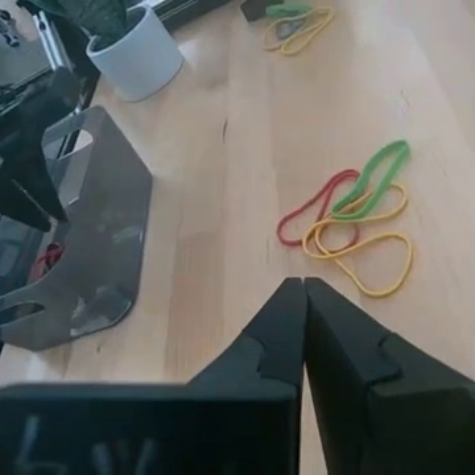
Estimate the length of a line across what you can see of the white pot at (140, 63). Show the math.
True span ~ 9.4 cm
Edge pixels: (107, 80), (166, 32)
Span in pixels = sqrt((166 - 107)**2 + (80 - 32)**2) = 76 px
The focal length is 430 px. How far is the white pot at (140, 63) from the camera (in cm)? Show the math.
Depth = focal length * true span / span in pixels = 430 * 9.4 / 76 = 53.2 cm
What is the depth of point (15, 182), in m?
0.316
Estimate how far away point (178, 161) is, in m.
0.428
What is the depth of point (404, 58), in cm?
36.5
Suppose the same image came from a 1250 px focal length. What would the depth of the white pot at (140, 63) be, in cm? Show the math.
Depth = focal length * true span / span in pixels = 1250 * 9.4 / 76 = 154.6 cm
